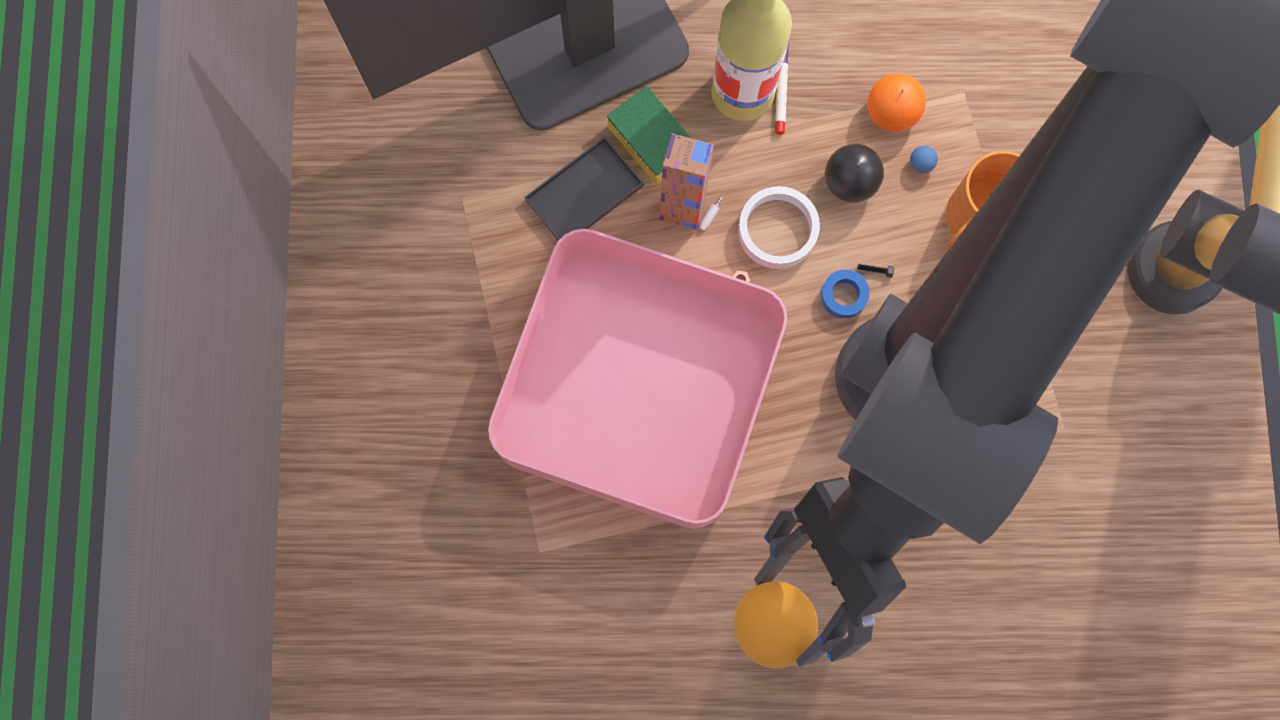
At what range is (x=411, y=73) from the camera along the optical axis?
1500 mm

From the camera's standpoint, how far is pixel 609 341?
5.133 ft

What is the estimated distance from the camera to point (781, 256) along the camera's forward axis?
5.128 ft

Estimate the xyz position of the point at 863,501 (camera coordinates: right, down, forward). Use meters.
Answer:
(0.161, 0.102, 0.977)

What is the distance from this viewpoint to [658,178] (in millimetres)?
1588

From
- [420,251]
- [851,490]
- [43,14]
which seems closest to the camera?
[851,490]

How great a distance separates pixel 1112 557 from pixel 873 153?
0.53 meters

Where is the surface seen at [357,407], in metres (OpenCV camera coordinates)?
(-0.323, 0.054, 1.552)

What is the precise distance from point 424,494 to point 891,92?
0.71 m

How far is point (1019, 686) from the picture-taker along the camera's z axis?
149.3 cm

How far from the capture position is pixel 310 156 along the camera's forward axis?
1.61 metres

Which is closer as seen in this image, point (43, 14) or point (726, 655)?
point (726, 655)

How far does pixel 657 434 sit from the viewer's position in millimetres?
1543

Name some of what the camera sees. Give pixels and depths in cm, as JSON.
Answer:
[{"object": "ball", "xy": [854, 173], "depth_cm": 153.9}, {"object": "tray", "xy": [584, 190], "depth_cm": 160.0}]

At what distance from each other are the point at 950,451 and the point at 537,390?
72.6 centimetres

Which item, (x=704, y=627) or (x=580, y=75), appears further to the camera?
(x=580, y=75)

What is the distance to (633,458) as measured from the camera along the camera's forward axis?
5.046 feet

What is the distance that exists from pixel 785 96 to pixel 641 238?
9.60 inches
